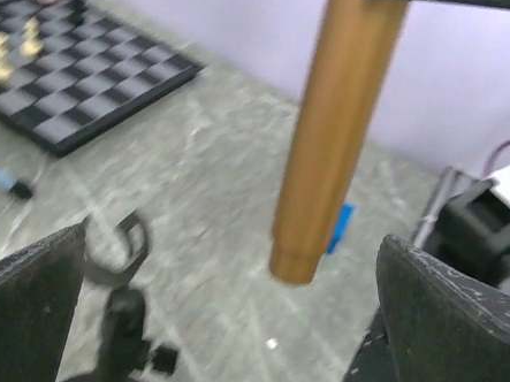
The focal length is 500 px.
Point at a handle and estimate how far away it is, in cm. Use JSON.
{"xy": [336, 99], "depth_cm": 21.2}
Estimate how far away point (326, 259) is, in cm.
57.3
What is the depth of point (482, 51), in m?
0.690
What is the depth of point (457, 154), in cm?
77.9
